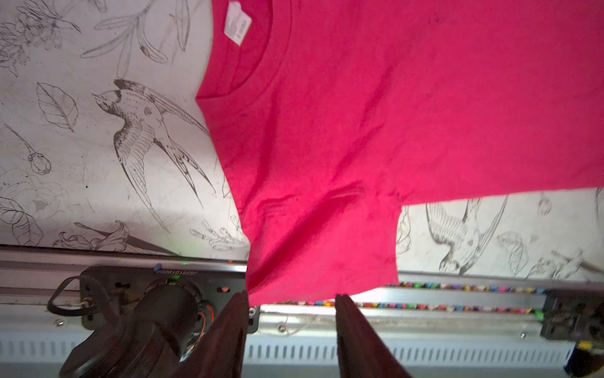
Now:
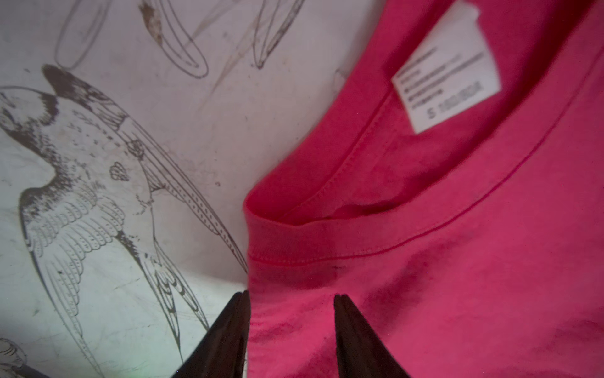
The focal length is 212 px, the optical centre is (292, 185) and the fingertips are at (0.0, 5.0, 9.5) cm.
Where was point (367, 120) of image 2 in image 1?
[226, 51]
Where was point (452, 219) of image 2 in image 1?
[276, 72]
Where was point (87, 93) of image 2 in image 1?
[130, 84]
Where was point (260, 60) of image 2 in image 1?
[183, 48]
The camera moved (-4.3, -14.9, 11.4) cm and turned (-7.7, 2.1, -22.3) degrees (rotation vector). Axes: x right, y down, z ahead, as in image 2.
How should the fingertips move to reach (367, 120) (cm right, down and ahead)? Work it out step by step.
Same point in image 1: (226, 51)
Lens distortion: small, but non-square pixels can throw off triangulation
Depth by eye ≈ 7.9 cm
Right of the camera = (x − centre x) × depth / focal length = (367 − 292) × 7.9 / 212 = 2.8 cm
Down from the camera = (y − centre y) × depth / focal length = (120 − 185) × 7.9 / 212 = -2.4 cm
From the fingertips = (right, down, depth) − fingertips = (2.8, -2.4, 7.9) − (0.0, 5.0, 9.5) = (2.8, -7.4, -1.6) cm
Would the fingertips close on that exact spot? no
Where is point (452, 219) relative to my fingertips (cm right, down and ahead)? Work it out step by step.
Same point in image 1: (276, 72)
Lens distortion: small, but non-square pixels can throw off triangulation
Depth by eye ≈ 8.7 cm
Right of the camera = (x − centre x) × depth / focal length = (452 − 292) × 8.7 / 212 = 6.6 cm
Down from the camera = (y − centre y) × depth / focal length = (219 − 185) × 8.7 / 212 = 1.4 cm
From the fingertips = (right, down, depth) − fingertips = (6.6, 1.4, 8.7) − (0.0, 5.0, 9.5) = (6.6, -3.6, -0.8) cm
Would the fingertips close on that exact spot? no
